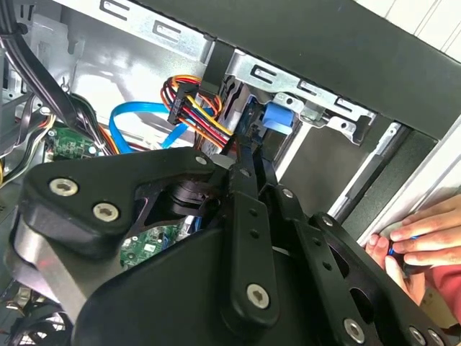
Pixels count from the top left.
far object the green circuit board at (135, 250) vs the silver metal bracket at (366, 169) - The green circuit board
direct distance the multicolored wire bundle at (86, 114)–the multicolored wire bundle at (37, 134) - 9.7 cm
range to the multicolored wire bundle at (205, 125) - 16.1 cm
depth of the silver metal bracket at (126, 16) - 11.8 cm
